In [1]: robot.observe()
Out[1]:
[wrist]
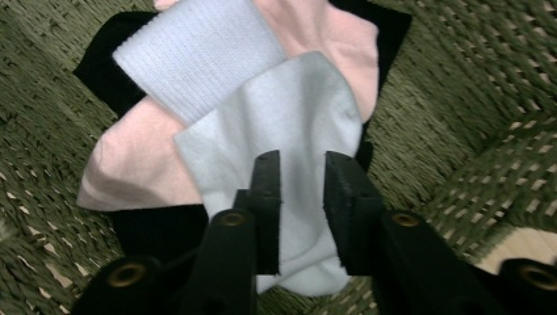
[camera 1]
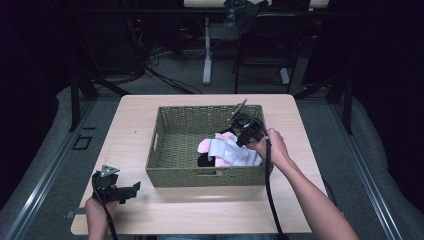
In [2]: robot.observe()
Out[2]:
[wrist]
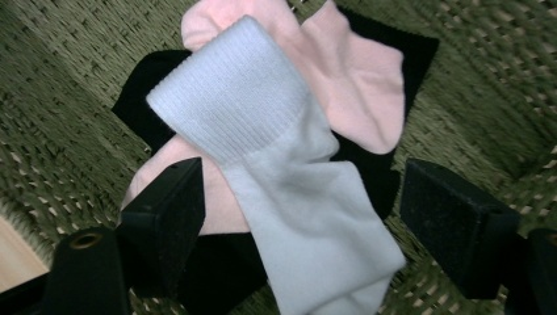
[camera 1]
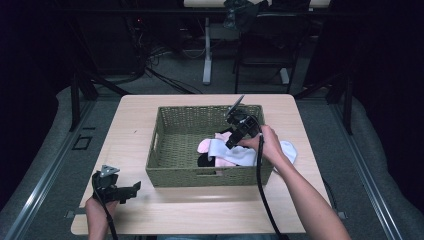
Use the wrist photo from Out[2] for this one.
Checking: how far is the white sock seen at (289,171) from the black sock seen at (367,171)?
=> About 5 centimeters.
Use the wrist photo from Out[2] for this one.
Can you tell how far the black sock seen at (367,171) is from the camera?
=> It's 18 centimeters away.
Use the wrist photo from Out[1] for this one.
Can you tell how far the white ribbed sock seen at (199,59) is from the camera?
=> Roughly 14 centimeters from the viewpoint.
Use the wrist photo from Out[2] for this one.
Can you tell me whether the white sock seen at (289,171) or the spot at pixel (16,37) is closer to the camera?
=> The white sock seen at (289,171) is in front.
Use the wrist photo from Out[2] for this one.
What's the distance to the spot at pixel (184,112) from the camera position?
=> Close to 15 centimeters.
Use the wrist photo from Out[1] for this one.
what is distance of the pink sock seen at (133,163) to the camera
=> The depth is 16 centimeters.
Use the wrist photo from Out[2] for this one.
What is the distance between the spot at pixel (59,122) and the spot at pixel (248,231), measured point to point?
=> Estimated: 16 centimeters.
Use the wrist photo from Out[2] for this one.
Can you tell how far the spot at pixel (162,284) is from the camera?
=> Roughly 7 centimeters from the viewpoint.
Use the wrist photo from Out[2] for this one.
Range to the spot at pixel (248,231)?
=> Somewhere near 18 centimeters.
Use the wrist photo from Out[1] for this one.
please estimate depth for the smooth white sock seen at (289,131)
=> About 14 centimeters.
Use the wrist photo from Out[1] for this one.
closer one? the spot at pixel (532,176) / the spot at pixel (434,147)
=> The spot at pixel (532,176) is closer.
